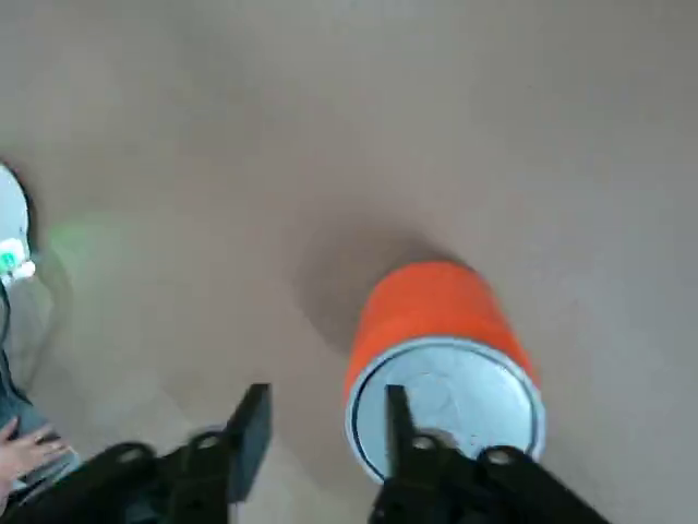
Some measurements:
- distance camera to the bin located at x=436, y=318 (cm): 35
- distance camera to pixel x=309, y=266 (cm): 53
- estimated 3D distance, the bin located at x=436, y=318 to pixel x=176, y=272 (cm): 37
